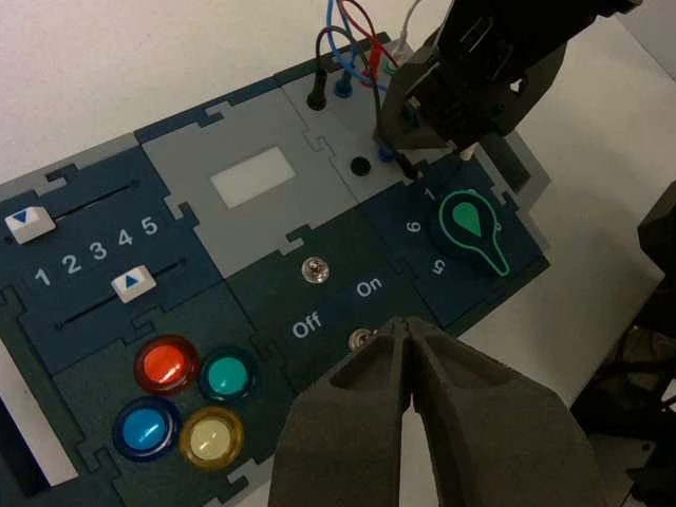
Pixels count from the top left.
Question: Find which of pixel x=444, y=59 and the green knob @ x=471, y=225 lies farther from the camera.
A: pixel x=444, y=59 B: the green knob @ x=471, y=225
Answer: B

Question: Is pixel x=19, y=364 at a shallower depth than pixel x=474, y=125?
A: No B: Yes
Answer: A

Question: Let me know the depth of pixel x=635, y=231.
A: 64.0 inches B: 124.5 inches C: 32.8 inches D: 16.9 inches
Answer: D

